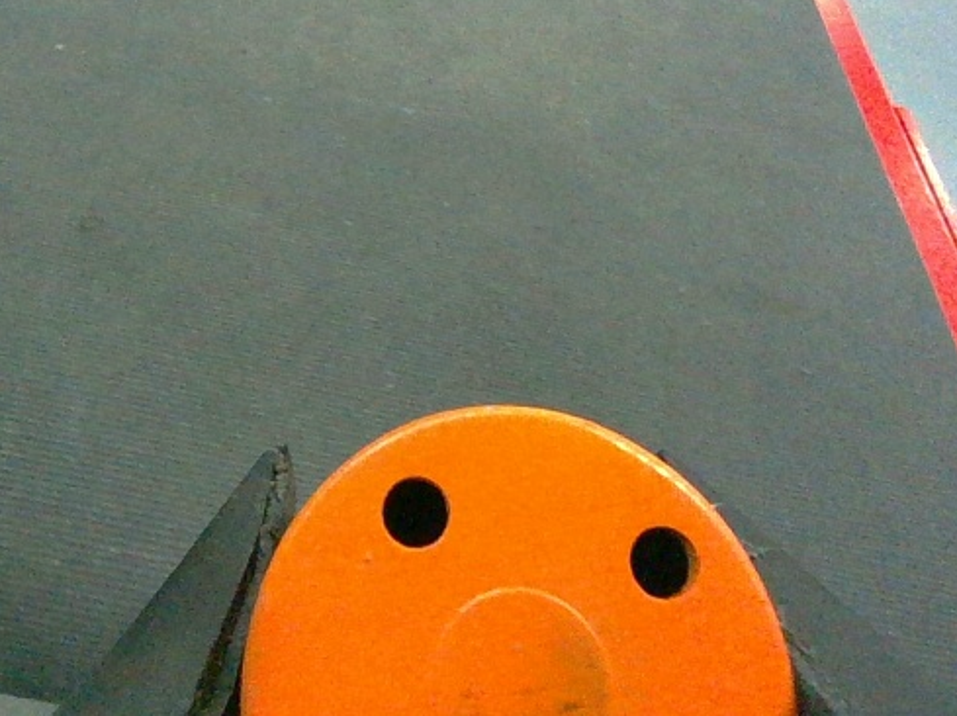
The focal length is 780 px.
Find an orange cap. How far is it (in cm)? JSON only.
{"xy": [521, 580], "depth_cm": 6.6}
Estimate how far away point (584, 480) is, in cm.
6.9
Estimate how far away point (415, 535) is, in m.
0.072
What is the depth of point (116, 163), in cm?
33.3
